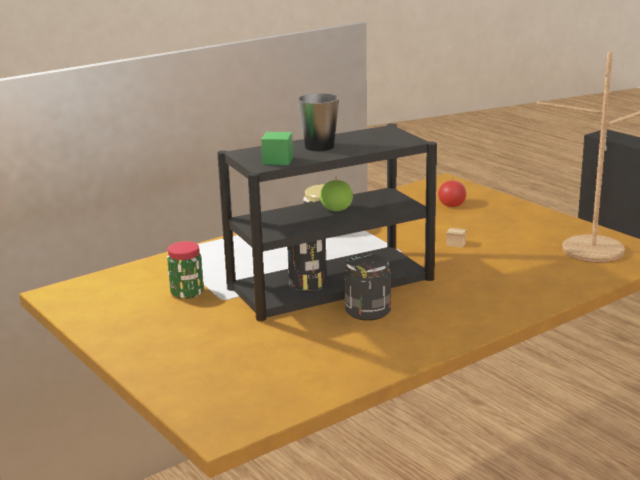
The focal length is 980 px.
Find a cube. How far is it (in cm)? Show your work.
Position in the image: (277, 148)
Opposite edges: (277, 132), (277, 164)
Span in the image = 164 - 132 = 32 px
Real span: about 5.7 cm
Depth = focal length * real span / span in the image = 980 * 5.7 / 32 = 174.6 cm
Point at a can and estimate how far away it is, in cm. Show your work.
Position in the image: (307, 266)
Opposite edges: (288, 266), (326, 265)
Span in the image = sqrt((326 - 288)^2 + (266 - 265)^2) = 38 px
Real span: about 7.2 cm
Depth = focal length * real span / span in the image = 980 * 7.2 / 38 = 185.7 cm
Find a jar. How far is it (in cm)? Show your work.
Position in the image: (185, 270)
Opposite edges: (183, 242), (188, 298)
Span in the image = sqrt((188 - 183)^2 + (298 - 242)^2) = 56 px
Real span: about 10.8 cm
Depth = focal length * real span / span in the image = 980 * 10.8 / 56 = 189.0 cm
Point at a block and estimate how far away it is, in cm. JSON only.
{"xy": [456, 237], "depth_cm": 208.9}
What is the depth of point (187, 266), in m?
1.861
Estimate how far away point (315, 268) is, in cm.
184.3
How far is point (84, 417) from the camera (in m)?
2.511
